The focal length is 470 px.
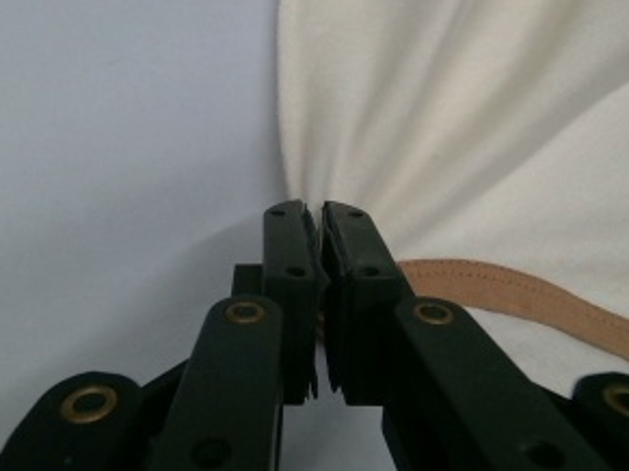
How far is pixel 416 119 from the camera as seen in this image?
0.145 m

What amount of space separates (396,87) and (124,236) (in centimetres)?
9.3

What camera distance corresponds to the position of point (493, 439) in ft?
0.171

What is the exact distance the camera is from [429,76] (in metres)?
0.155

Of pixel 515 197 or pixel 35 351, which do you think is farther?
pixel 515 197

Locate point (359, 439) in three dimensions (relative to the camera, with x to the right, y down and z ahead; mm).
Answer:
(10, 47, 109)

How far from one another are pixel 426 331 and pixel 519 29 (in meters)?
0.151

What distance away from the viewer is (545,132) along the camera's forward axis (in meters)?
0.166

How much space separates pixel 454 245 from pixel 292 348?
0.067 metres

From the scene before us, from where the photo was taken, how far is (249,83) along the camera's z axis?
0.139 metres

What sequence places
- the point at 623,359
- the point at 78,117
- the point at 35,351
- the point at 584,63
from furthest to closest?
the point at 584,63
the point at 623,359
the point at 78,117
the point at 35,351

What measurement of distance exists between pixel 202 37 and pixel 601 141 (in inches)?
5.60

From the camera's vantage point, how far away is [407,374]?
70 millimetres

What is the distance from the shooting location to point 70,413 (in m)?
0.055

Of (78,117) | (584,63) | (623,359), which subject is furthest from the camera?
(584,63)

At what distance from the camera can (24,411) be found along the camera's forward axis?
93 millimetres

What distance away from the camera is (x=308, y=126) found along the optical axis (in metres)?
0.127

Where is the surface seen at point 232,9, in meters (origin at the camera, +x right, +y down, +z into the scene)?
(-0.027, -0.073, 0.150)

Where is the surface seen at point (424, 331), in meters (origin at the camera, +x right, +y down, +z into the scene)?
(0.016, 0.014, 0.071)

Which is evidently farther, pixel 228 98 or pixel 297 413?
pixel 228 98

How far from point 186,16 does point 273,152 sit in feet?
0.189

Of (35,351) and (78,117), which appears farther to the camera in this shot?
(78,117)
